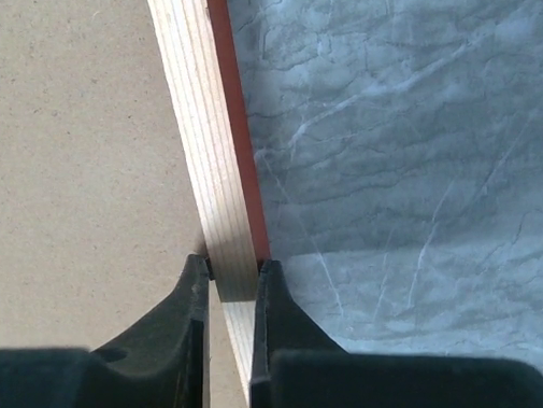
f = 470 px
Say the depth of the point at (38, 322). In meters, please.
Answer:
Approximately 0.192 m
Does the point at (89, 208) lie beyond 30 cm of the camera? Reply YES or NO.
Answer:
NO
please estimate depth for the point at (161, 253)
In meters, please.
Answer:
Approximately 0.164 m
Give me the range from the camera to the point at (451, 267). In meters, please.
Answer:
Approximately 0.153 m
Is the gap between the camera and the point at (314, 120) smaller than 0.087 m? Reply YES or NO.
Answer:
NO
